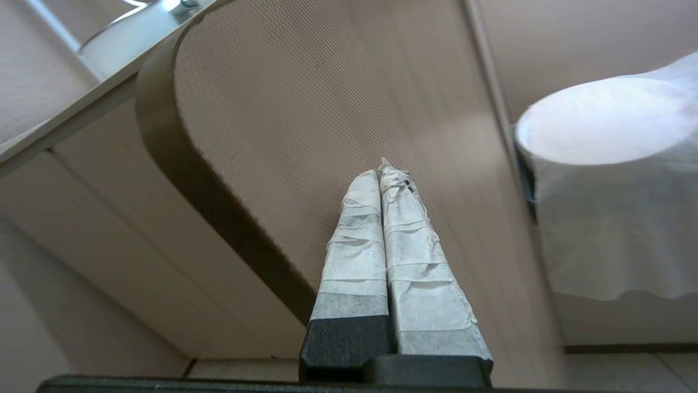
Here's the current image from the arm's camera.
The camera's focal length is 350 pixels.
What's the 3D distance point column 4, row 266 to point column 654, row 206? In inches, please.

59.5 in

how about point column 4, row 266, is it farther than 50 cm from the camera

yes

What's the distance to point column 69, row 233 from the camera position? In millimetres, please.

948 mm

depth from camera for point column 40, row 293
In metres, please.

1.038 m

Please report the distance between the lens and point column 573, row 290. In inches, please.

25.2 in

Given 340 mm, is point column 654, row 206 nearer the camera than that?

no

